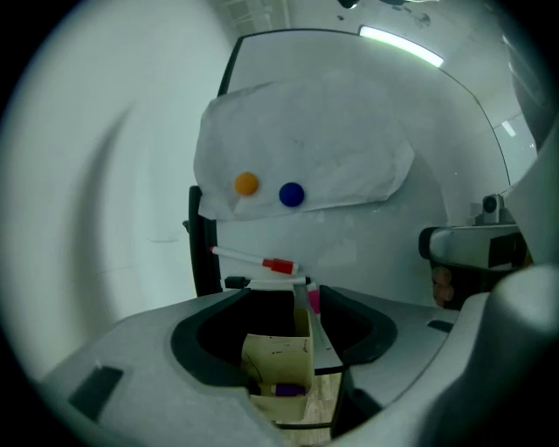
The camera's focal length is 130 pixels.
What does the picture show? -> A wrist or gripper camera looks at a whiteboard with a white sheet on it, an orange and a blue round piece, some markers, and a small cream-coloured box near the gripper.
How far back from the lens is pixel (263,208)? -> Close to 16.1 cm.
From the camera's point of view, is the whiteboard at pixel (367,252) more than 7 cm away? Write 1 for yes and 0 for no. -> 1
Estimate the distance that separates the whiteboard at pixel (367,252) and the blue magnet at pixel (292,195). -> 12.0 cm
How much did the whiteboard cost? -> Can't tell from the photo.
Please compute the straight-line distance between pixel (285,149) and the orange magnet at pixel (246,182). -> They're about 6.4 cm apart.
